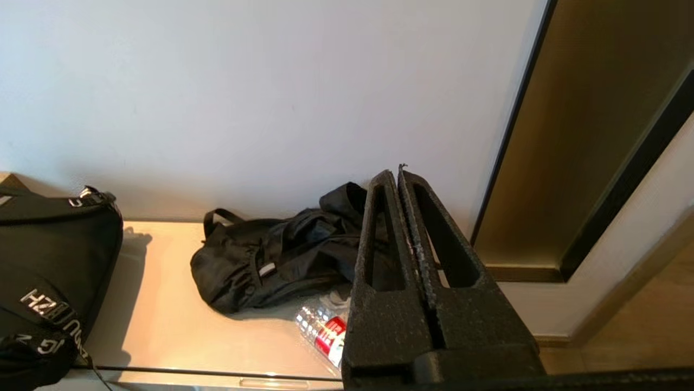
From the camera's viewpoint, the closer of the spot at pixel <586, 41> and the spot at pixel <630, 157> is the spot at pixel <586, 41>.
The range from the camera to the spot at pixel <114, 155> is 72.3 centimetres.
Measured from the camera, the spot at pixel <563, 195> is 73.3 centimetres away.
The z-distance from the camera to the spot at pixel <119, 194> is 81.3 centimetres.
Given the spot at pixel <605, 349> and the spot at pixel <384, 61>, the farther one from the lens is the spot at pixel <605, 349>.
